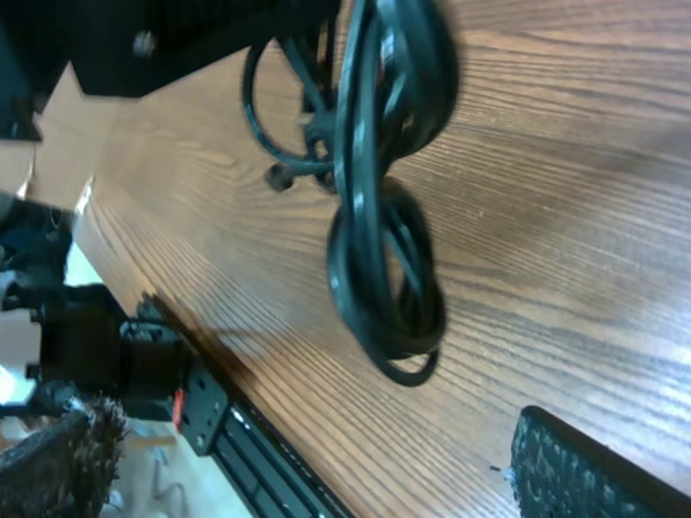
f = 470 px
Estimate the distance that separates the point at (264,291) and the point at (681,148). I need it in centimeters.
34.4
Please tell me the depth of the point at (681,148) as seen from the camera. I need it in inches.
10.2
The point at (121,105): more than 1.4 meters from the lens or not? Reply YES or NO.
NO
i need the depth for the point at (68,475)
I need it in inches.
2.8
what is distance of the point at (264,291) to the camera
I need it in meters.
0.461
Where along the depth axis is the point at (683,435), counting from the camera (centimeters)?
23.2
